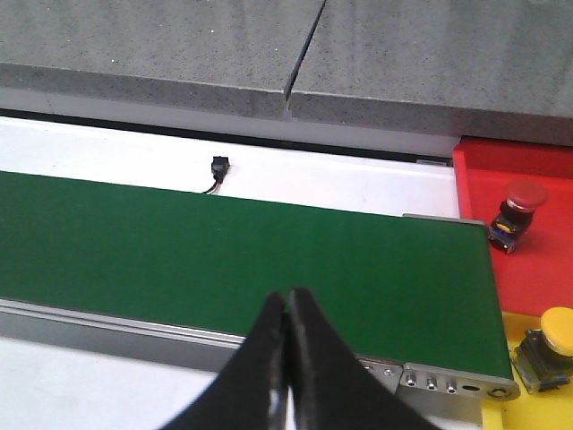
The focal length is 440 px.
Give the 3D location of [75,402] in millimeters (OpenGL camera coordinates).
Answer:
(-178, -164, -368)

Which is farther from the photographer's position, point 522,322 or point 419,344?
point 522,322

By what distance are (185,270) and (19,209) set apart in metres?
0.179

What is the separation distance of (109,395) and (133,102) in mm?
382

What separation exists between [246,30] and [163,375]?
492mm

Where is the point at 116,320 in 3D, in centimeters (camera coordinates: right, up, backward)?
(-13.6, -9.0, -34.7)

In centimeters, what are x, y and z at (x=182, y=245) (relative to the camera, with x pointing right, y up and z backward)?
(-9.6, -3.5, -39.4)

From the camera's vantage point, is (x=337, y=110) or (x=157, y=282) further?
(x=337, y=110)

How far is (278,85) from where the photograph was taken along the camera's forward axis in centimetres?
54.1

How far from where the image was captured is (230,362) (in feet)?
0.265

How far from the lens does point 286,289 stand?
35.9 centimetres

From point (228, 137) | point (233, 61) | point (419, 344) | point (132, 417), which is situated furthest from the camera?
point (228, 137)

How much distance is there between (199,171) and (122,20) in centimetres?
30.3

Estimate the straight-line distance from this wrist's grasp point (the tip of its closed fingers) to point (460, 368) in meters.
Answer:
0.242

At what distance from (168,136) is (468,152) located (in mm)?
401

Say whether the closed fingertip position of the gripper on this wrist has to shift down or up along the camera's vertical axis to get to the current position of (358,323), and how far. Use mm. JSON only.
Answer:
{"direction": "down", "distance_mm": 58}

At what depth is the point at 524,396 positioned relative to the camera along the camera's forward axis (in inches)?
14.23

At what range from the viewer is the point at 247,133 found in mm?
608

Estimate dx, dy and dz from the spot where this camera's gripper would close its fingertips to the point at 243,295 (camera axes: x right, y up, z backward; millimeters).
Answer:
(-38, -41, -239)

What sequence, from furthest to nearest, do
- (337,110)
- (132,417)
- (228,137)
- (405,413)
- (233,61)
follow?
(228,137) → (233,61) → (337,110) → (132,417) → (405,413)

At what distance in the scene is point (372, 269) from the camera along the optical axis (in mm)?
371

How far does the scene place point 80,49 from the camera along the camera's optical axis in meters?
0.616

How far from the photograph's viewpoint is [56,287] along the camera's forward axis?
0.364 metres

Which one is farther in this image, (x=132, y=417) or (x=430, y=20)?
(x=430, y=20)

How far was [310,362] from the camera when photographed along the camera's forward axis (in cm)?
8.0

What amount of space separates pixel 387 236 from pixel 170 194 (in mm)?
214

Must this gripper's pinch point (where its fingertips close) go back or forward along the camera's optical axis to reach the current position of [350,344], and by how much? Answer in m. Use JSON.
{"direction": "forward", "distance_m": 0.207}
